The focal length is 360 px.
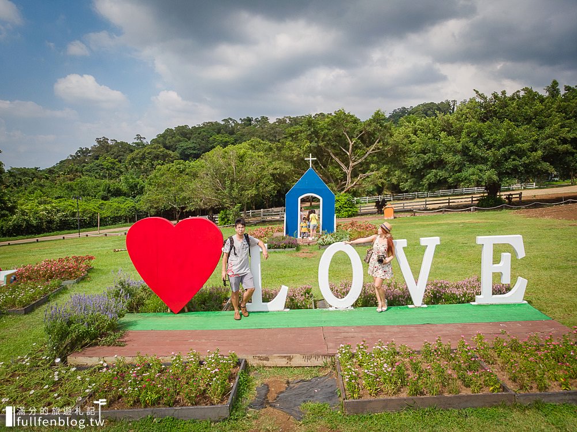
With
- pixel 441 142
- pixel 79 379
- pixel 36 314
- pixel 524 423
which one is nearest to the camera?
pixel 524 423

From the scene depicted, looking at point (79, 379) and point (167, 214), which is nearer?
point (79, 379)

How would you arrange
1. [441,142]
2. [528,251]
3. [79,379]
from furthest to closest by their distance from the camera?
[441,142], [528,251], [79,379]

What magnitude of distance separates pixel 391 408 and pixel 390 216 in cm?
2477

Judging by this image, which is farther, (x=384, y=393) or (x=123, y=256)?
(x=123, y=256)

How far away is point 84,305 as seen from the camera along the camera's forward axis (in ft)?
20.1

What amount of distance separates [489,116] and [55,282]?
3460 cm

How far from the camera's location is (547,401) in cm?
409

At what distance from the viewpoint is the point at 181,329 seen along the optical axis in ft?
20.8

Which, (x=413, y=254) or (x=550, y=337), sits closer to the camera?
(x=550, y=337)

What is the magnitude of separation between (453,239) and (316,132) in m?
19.4

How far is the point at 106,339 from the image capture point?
5837 mm

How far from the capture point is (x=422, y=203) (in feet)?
127

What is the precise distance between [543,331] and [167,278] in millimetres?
6523

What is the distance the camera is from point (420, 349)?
5.19 metres

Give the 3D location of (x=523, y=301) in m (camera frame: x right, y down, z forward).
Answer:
(4.65, 1.69, 7.12)

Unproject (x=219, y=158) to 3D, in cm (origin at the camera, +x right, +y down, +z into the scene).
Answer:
(-557, -460, 2888)

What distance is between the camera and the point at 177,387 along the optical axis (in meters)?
4.29

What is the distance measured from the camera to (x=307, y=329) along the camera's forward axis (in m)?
6.08

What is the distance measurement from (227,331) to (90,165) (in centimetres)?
6686

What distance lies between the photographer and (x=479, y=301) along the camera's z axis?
23.0 feet

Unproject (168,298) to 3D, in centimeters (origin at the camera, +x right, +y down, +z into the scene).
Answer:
(-237, 163, 711)

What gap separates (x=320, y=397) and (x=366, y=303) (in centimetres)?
308
